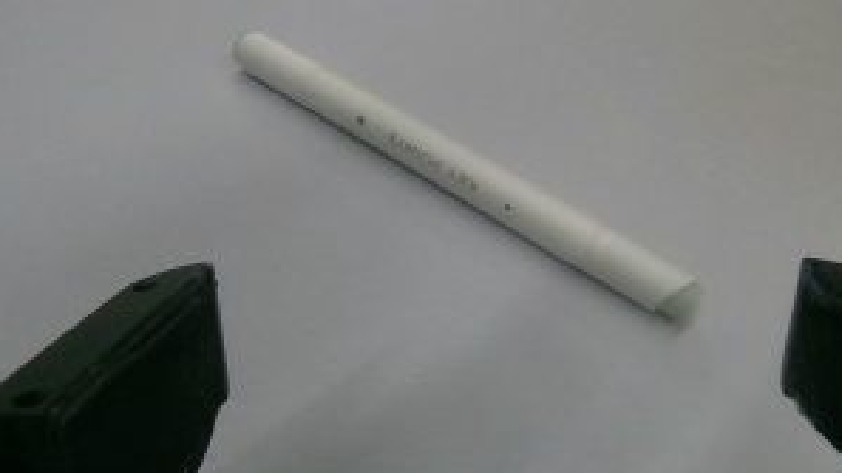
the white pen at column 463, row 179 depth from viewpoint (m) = 0.160
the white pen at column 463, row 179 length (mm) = 145
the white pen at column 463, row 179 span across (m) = 0.012
